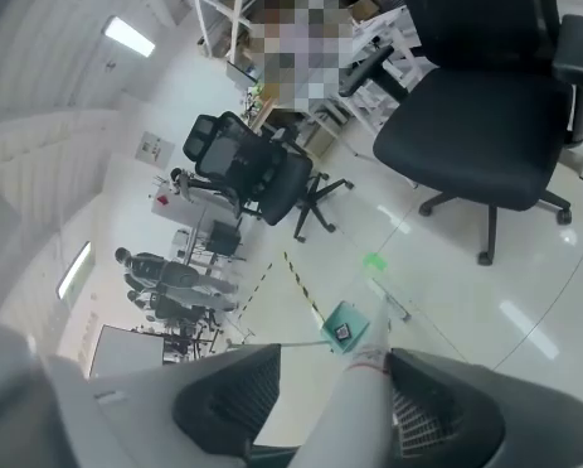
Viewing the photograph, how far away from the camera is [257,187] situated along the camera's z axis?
164.4 centimetres

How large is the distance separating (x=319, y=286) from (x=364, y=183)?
84.8cm

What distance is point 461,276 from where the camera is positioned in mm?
607

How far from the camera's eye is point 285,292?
1.706 meters

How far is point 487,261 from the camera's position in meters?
0.499

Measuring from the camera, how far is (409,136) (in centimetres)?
46.2

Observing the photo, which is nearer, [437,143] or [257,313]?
[437,143]

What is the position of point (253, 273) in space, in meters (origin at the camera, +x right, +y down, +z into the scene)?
(-0.493, 0.492, 2.444)

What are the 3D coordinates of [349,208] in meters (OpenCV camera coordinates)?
(0.427, -0.196, 1.382)

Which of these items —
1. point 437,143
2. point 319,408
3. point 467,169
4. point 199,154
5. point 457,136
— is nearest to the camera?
point 467,169

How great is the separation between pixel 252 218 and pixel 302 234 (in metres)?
1.661

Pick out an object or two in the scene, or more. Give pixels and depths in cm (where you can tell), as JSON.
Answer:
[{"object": "dustpan", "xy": [343, 327], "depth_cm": 102.8}, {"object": "white broom handle", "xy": [356, 424]}]

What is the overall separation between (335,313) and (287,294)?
648mm

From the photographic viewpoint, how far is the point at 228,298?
9.320ft

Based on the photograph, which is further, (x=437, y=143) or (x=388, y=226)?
(x=388, y=226)

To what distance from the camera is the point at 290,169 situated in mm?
1335

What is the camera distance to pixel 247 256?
2.846 metres

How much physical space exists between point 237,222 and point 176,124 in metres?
2.103
